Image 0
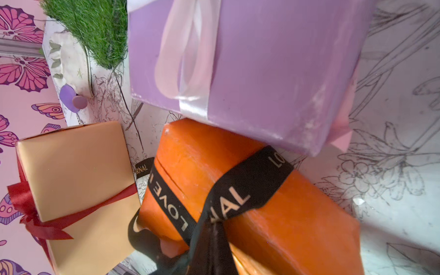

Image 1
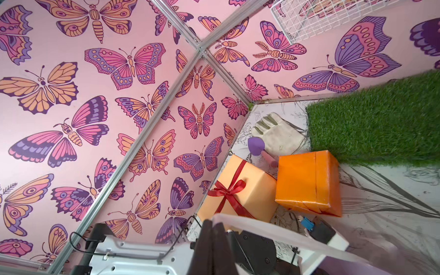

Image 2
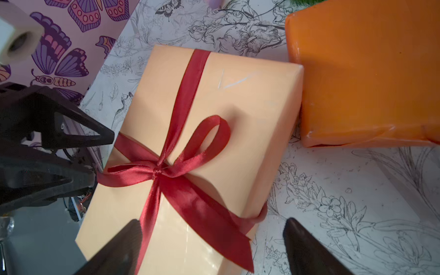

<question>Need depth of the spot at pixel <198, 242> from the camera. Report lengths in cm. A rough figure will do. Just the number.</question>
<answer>12</answer>
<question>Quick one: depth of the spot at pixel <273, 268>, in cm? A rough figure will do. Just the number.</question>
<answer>22</answer>
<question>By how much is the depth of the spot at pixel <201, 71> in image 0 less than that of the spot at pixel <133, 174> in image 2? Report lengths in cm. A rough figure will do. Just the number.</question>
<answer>7</answer>
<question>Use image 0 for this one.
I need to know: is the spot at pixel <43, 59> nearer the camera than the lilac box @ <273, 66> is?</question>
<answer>nope</answer>
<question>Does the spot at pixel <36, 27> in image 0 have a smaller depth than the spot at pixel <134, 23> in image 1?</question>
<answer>yep</answer>
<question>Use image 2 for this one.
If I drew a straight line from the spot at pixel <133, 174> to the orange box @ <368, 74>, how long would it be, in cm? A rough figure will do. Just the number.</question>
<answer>23</answer>
